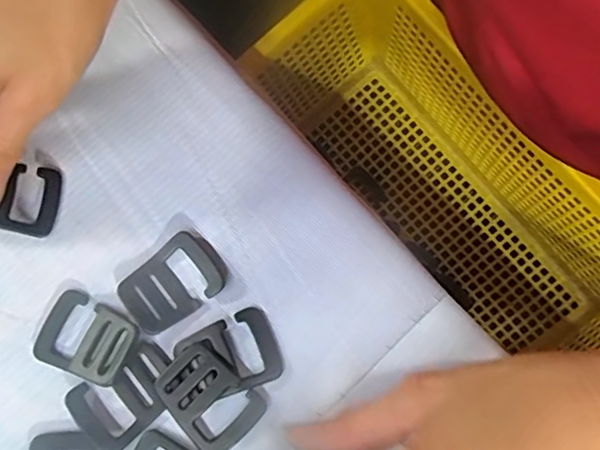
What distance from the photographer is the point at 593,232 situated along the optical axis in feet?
1.166

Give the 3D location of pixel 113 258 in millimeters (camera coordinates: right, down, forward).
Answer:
(-86, 15, 264)

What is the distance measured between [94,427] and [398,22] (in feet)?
1.004

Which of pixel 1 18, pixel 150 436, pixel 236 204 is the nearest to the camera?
pixel 1 18

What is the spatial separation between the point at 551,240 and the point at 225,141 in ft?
0.841

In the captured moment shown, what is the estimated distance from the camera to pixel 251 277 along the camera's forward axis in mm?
262

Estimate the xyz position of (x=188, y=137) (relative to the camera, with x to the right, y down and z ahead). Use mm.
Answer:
(-54, -42, 281)

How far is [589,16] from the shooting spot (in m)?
0.223

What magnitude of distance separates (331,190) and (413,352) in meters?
0.082

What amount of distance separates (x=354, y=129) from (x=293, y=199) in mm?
205

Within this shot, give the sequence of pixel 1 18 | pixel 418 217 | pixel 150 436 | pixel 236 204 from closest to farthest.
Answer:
pixel 1 18
pixel 150 436
pixel 236 204
pixel 418 217

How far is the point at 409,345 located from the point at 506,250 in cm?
20.9

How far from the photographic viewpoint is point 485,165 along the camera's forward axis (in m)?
0.417

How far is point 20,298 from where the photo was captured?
0.849 ft

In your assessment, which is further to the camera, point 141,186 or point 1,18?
point 141,186

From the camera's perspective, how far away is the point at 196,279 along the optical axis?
0.262m

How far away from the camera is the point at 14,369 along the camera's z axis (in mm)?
249

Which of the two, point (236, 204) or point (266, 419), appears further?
point (236, 204)

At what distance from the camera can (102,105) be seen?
0.936 feet

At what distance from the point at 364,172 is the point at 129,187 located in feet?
0.739

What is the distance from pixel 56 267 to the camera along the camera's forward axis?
263 mm

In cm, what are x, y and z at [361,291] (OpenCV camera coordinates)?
(2.7, 3.0, 26.0)
